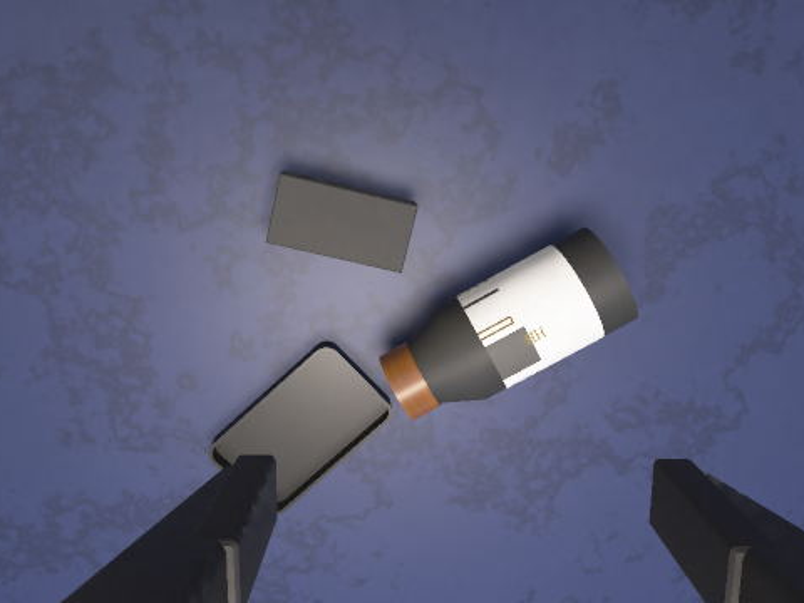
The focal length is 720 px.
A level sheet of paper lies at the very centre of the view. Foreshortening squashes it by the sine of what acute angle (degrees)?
75
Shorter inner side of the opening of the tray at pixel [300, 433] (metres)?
0.042
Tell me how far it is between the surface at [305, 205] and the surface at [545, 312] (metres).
0.102
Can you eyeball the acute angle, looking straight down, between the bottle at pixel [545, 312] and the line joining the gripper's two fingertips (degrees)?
29
